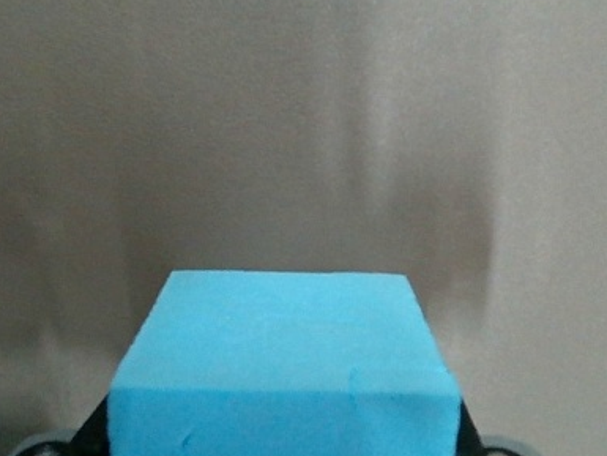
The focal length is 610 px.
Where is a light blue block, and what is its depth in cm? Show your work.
Position in the image: (286, 404)
Edges: (109, 413), (458, 413)
Size in the image = 458 - 109 = 349 px
Real size ~ 5.9 cm
Depth = focal length * real size / size in the image = 610 * 5.9 / 349 = 10.3 cm
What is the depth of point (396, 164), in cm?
15.7
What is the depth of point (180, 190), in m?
0.154
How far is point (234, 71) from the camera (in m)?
0.149
